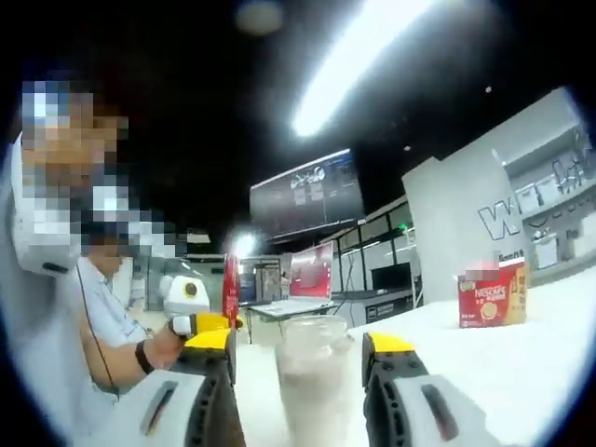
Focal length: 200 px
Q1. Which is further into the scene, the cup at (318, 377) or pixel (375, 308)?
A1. Pixel (375, 308).

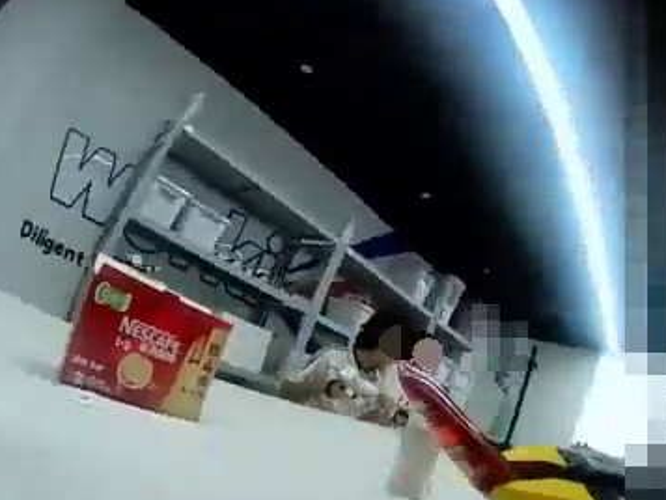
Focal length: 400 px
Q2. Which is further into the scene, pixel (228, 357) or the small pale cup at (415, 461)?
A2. Pixel (228, 357).

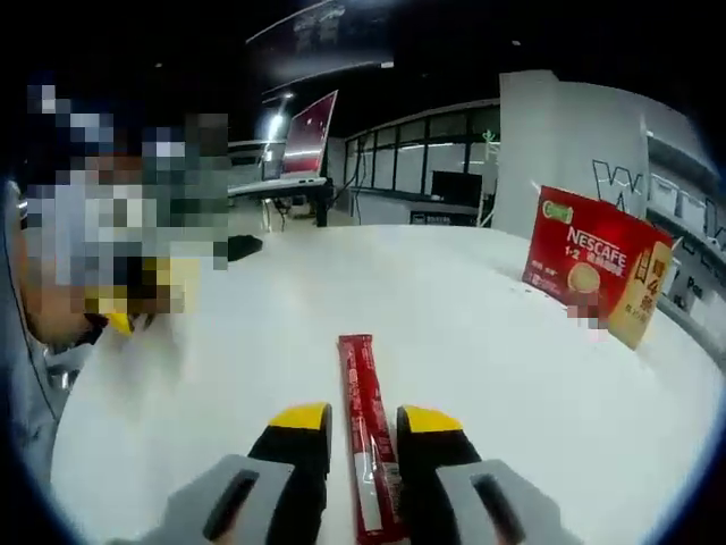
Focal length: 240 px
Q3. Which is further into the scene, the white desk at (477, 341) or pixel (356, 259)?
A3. Pixel (356, 259).

